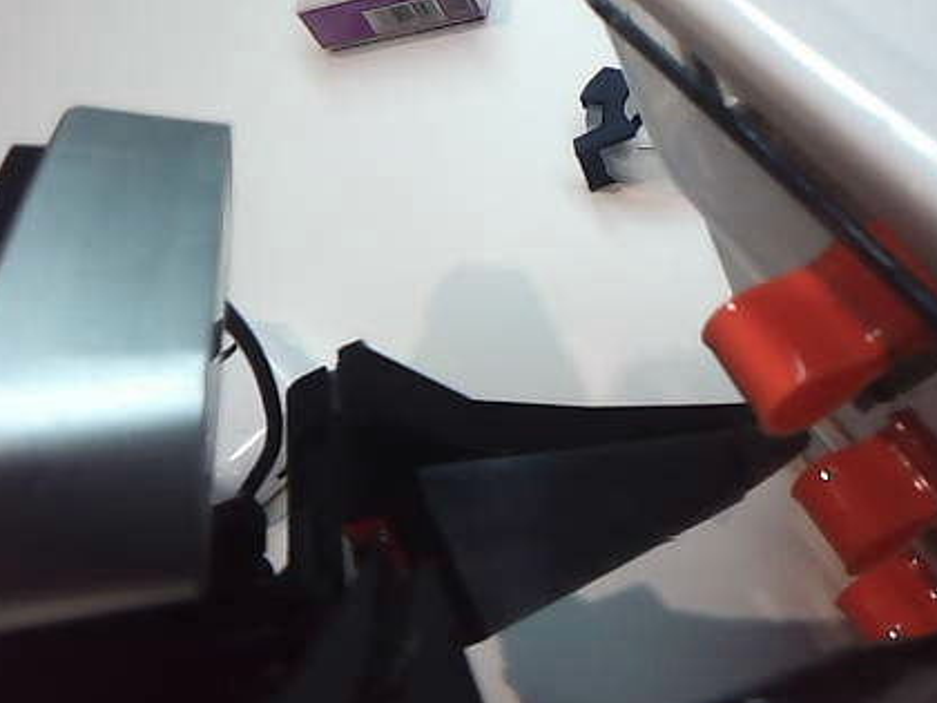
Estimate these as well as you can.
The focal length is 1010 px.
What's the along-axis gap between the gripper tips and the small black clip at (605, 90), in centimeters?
23.7
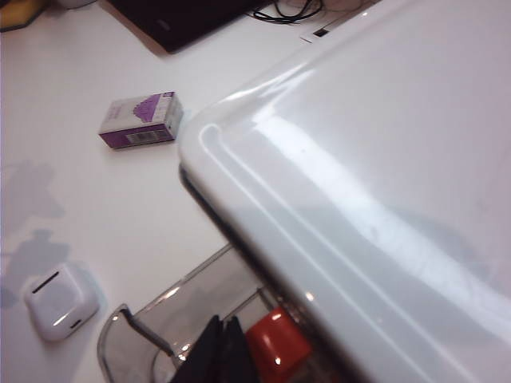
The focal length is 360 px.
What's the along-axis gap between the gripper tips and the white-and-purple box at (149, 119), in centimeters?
28.5
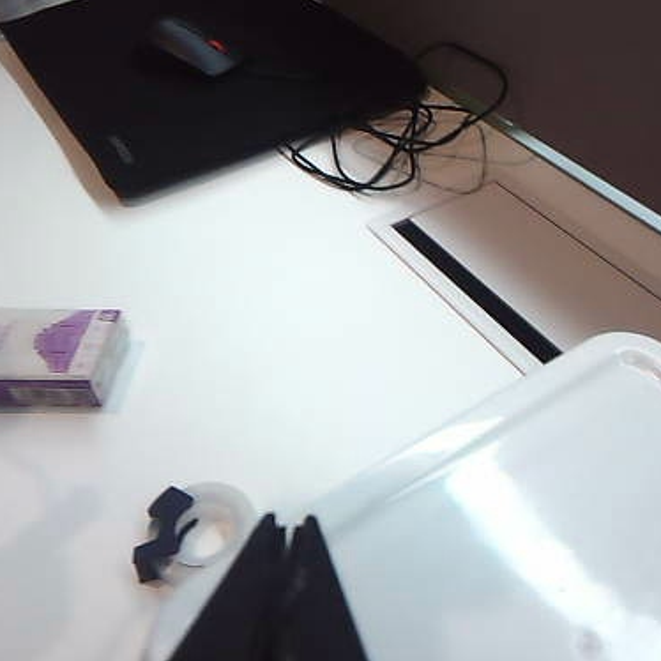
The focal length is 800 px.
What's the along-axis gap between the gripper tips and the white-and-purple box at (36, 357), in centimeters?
27.0
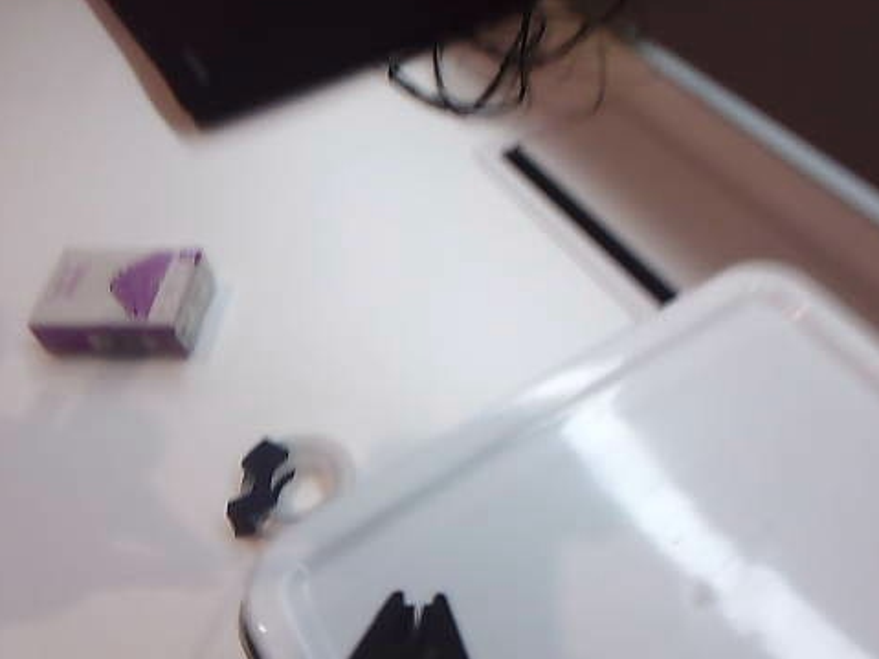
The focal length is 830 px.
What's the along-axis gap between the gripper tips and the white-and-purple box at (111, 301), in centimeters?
28.9
